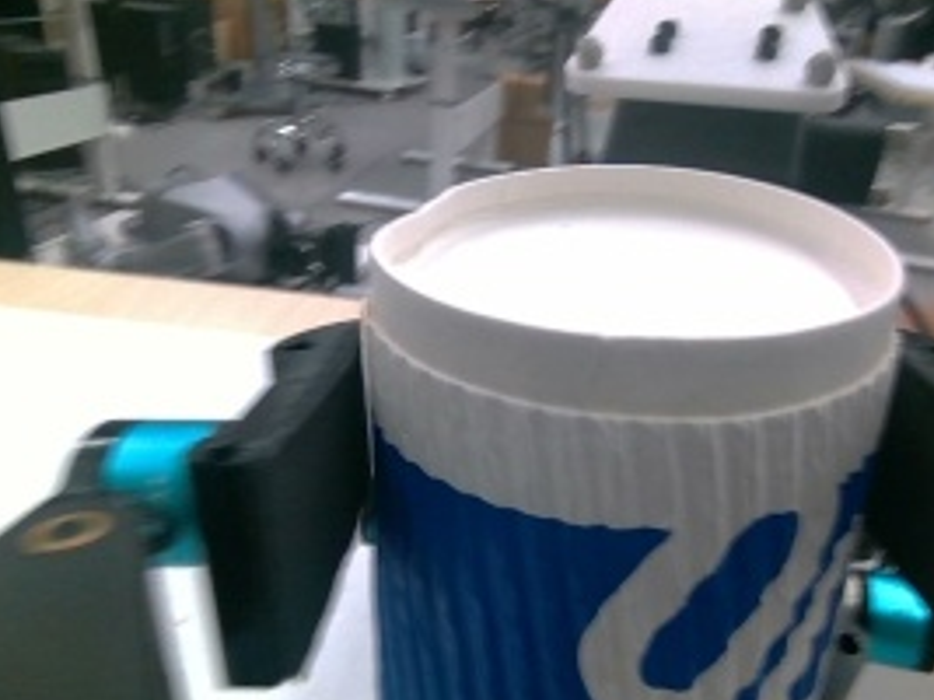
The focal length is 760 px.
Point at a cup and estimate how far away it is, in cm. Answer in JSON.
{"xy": [620, 523], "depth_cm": 7.1}
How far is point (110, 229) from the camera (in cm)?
204.3
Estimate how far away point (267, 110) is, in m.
4.034
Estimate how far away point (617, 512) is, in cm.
7.0
